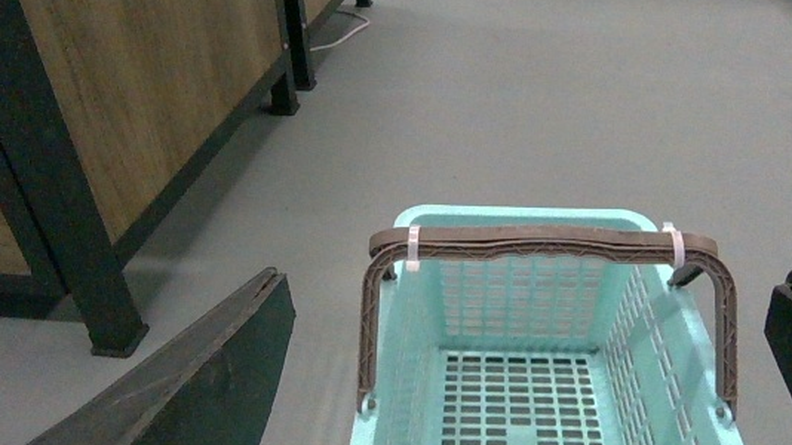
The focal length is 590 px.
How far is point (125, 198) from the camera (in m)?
0.716
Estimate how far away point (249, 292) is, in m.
0.091
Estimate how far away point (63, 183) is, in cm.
59.9
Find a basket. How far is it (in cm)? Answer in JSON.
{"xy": [653, 350], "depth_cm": 56.2}
